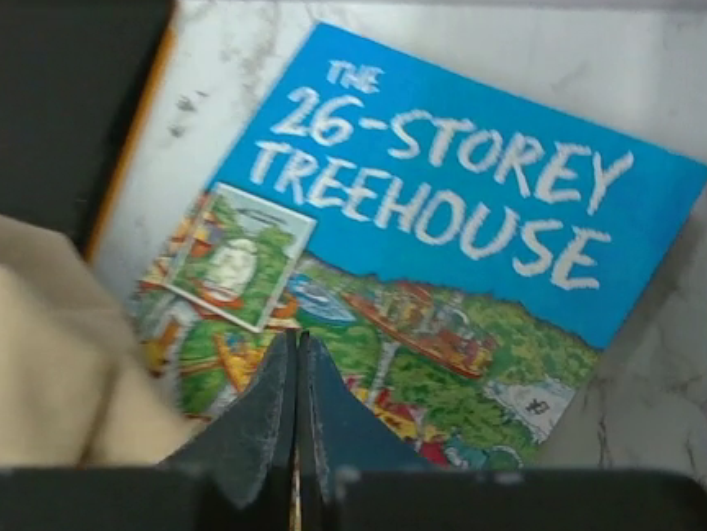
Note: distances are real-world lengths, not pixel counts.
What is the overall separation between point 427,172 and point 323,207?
0.033 m

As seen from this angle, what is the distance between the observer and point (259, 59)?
24.5cm

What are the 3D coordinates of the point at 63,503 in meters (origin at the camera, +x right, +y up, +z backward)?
(-0.015, -0.012, -0.032)

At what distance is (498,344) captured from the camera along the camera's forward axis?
6.52 inches

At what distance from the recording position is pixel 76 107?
0.249 metres

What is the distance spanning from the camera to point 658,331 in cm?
18.1

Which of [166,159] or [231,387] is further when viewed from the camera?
[166,159]

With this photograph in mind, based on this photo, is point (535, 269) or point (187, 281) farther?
point (187, 281)

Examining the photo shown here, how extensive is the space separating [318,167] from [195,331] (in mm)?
63

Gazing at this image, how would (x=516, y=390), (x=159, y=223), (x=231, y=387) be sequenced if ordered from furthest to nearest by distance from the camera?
(x=159, y=223) > (x=231, y=387) > (x=516, y=390)

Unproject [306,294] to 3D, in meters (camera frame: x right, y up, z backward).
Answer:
(-0.014, -0.008, -0.187)

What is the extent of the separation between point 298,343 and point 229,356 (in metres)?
0.057

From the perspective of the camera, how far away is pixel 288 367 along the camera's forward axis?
0.121 m

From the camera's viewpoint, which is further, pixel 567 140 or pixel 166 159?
pixel 166 159

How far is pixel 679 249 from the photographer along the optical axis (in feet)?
0.608

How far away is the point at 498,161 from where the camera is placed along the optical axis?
180 millimetres

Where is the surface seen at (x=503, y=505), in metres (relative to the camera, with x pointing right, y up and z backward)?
(0.008, -0.012, -0.034)

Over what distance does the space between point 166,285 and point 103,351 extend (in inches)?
1.39

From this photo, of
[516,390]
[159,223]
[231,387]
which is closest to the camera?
[516,390]

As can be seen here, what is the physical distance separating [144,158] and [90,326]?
9.3cm

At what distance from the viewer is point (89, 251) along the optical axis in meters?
0.239

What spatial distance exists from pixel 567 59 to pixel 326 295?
110 mm

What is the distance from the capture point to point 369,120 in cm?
19.7
